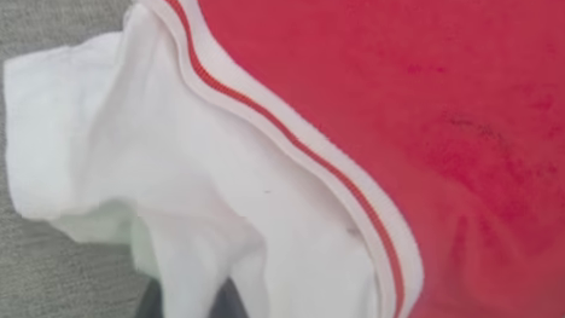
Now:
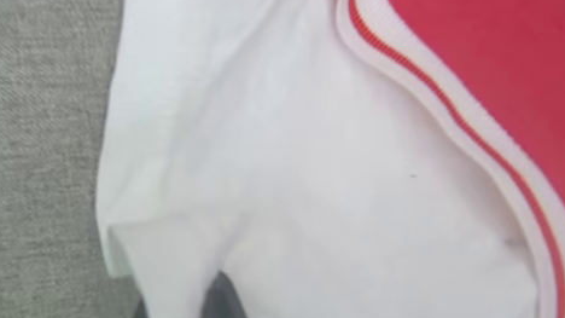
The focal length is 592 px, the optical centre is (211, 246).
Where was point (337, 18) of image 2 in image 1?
[182, 72]
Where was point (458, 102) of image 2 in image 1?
[295, 126]
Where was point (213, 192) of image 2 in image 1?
[93, 229]
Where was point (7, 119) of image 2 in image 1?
out of view
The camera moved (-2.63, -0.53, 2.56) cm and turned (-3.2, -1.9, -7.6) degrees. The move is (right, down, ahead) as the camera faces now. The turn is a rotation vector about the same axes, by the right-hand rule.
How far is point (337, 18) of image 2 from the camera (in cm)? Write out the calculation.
In image 1: (182, 72)
Lens distortion: small
With the camera's turn undone = (182, 72) rotated by (3.2, 1.9, 7.6) degrees = (227, 35)
Parallax in x = 227 - 337 = -110 px
Pixels from centre = 227 - 211 = 16 px
Depth = (focal length * move right - pixels from centre * move ahead) / parallax = (592 * (-2.63) - 16 * 2.56) / (-110) = (-1556.96 - 40.96) / (-110) = -1597.92 / (-110) = 14.5 cm
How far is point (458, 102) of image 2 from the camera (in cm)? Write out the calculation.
In image 1: (295, 126)
Lens distortion: small
With the camera's turn undone = (295, 126) rotated by (3.2, 1.9, 7.6) degrees = (334, 104)
Parallax in x = 334 - 458 = -124 px
Pixels from centre = 334 - 211 = 123 px
Depth = (focal length * move right - pixels from centre * move ahead) / parallax = (592 * (-2.63) - 123 * 2.56) / (-124) = (-1556.96 - 314.88) / (-124) = -1871.84 / (-124) = 15.1 cm
